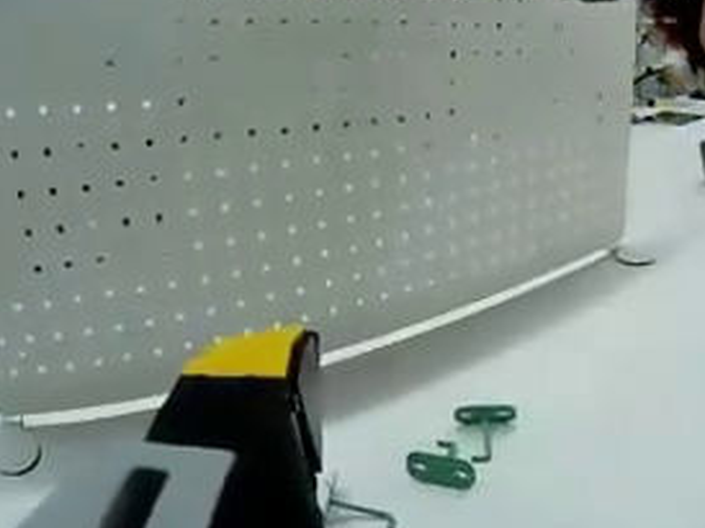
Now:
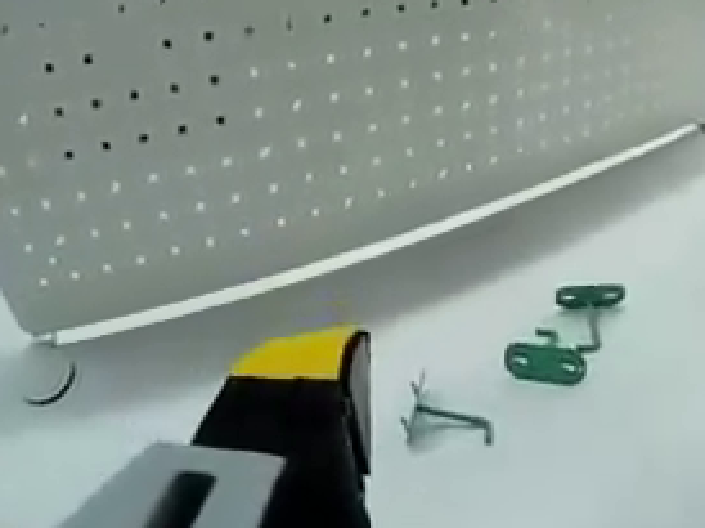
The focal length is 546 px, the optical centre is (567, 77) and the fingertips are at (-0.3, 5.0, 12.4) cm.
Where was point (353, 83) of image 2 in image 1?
[275, 191]
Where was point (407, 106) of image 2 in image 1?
[324, 214]
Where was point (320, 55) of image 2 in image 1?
[246, 164]
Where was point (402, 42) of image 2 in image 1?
[318, 156]
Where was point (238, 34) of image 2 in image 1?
[178, 141]
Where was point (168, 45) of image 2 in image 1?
[116, 146]
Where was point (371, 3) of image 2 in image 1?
[295, 120]
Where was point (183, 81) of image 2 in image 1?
[128, 178]
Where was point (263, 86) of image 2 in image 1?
[197, 188]
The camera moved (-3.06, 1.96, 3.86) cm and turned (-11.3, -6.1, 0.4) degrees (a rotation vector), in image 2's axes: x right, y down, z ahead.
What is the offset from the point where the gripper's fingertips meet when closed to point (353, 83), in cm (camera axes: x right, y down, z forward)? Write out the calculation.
Same point in image 1: (275, 191)
Lens distortion: too large to triangulate
Depth by eye ≈ 33.6 cm
Right of the camera ≈ -13.9 cm
Down from the camera ≈ 0.4 cm
Offset = (right, down, depth) - fingertips = (-13.9, 0.4, 33.6) - (-0.3, 5.0, 12.4) = (-13.6, -4.6, 21.2) cm
Between the fingers? no
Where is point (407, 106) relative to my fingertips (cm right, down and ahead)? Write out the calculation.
Same point in image 1: (324, 214)
Lens distortion: too large to triangulate
Depth by eye ≈ 36.9 cm
Right of the camera ≈ -11.1 cm
Down from the camera ≈ 2.1 cm
Offset = (right, down, depth) - fingertips = (-11.1, 2.1, 36.9) - (-0.3, 5.0, 12.4) = (-10.8, -2.9, 24.5) cm
Between the fingers? no
